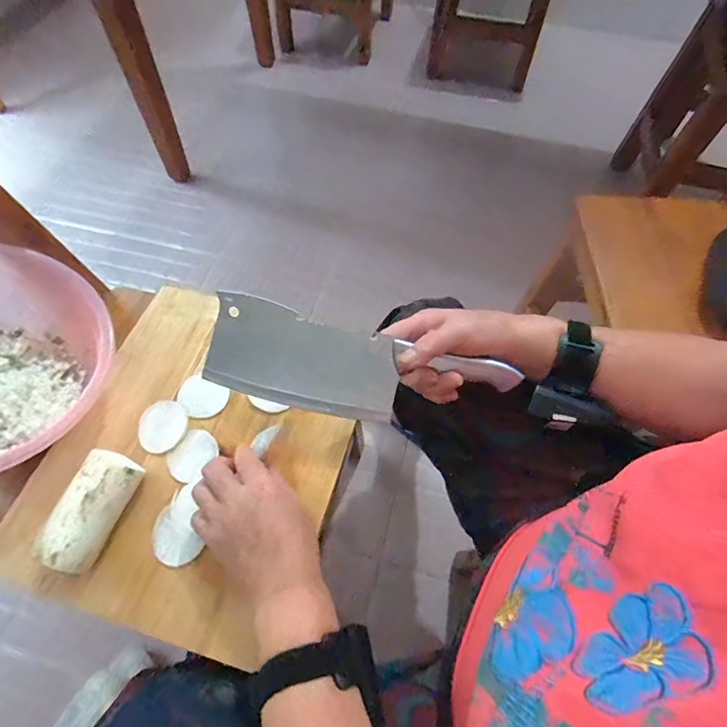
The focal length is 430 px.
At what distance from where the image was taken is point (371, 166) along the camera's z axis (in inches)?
64.85

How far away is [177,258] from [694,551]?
4.001 feet

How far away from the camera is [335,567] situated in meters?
0.768

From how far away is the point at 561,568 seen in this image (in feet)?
0.969

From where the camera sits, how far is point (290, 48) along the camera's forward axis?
176.2cm

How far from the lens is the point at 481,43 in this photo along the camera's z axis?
59.56 inches

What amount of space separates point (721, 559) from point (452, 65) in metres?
1.827

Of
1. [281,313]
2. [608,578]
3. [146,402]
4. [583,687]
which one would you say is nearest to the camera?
[583,687]

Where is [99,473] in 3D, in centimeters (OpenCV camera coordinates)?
(-24.3, 10.2, 39.8)

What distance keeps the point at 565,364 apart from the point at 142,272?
45.26 inches

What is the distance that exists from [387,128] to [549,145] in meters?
0.560

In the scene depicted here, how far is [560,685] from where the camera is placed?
0.771ft

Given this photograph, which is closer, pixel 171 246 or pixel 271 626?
pixel 271 626

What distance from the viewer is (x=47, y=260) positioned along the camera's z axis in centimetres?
47.8

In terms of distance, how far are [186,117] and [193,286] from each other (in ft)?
3.059

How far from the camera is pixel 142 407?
497 millimetres

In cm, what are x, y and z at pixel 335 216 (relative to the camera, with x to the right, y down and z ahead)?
(-8.6, -44.6, 130.9)

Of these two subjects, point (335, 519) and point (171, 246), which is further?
point (171, 246)

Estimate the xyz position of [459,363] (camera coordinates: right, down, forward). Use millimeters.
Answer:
(92, 0, 416)

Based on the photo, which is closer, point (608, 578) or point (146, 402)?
point (608, 578)

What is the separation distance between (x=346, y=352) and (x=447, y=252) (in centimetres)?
98.0

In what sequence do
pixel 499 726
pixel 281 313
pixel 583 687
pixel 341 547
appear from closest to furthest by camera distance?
pixel 583 687
pixel 499 726
pixel 281 313
pixel 341 547

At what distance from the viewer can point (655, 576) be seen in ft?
0.812
